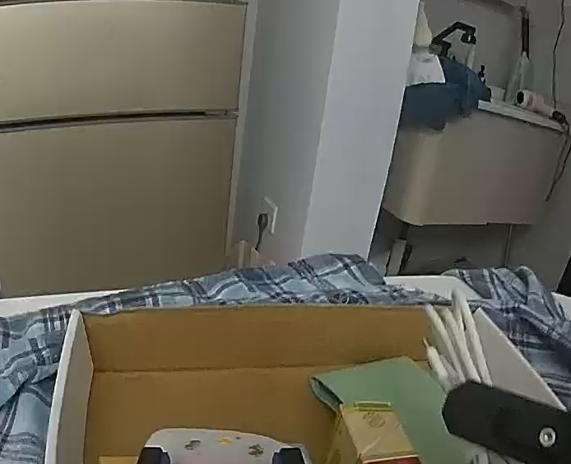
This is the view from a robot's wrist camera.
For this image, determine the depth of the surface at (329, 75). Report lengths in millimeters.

around 1216mm

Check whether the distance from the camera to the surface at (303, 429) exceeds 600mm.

nope

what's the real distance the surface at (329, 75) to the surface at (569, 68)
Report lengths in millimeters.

around 1241mm

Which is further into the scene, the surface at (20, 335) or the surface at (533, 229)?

the surface at (533, 229)

